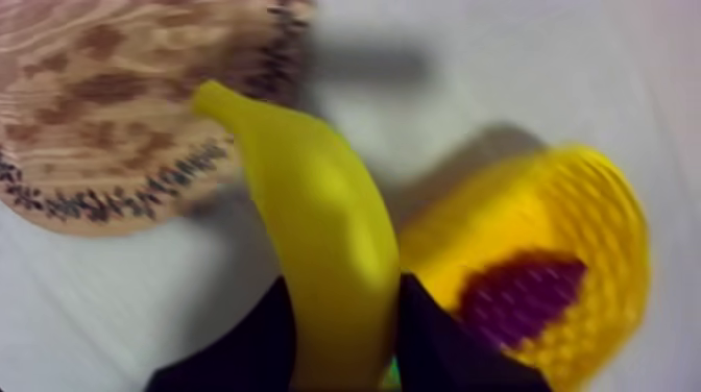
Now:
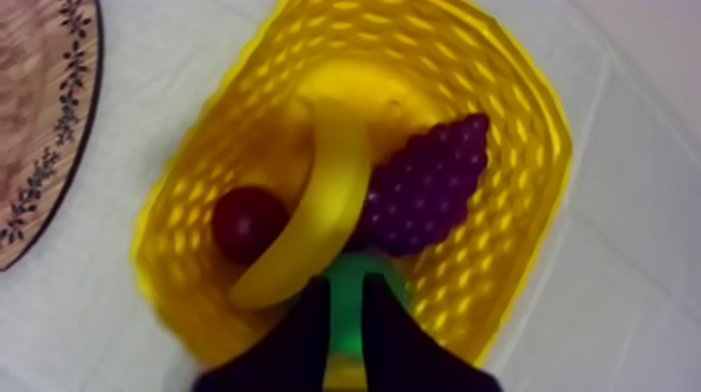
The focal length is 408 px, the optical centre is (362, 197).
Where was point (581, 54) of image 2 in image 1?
[668, 216]
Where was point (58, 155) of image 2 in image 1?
[223, 154]
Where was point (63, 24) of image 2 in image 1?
[264, 11]
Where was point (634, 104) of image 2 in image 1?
[685, 267]
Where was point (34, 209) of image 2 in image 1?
[177, 194]
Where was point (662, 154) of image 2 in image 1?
[685, 312]
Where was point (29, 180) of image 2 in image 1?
[179, 163]
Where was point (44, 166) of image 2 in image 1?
[202, 156]
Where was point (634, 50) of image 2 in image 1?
out of view
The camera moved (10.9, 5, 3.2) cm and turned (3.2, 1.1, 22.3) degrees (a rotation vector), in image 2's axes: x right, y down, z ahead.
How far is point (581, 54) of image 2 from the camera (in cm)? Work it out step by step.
Same point in image 1: (668, 216)
Lens distortion: too large to triangulate
Depth by eye ≈ 33.3 cm
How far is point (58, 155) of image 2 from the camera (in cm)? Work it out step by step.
Same point in image 1: (223, 154)
Lens distortion: too large to triangulate
Depth by eye ≈ 21.5 cm
